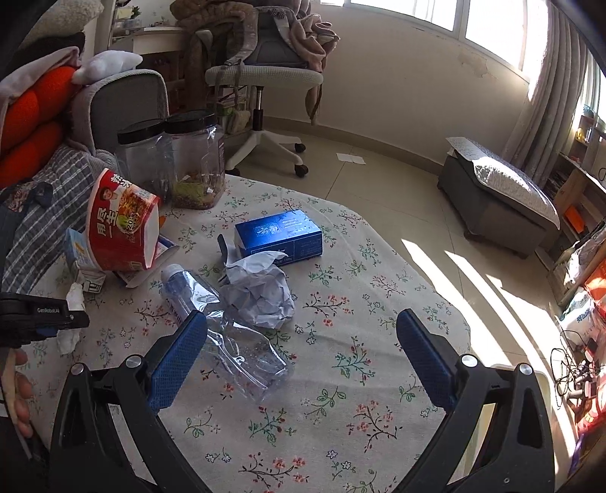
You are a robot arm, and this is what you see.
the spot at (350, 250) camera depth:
13.8 inches
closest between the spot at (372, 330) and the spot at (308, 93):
The spot at (372, 330)
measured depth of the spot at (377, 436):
6.2 inches
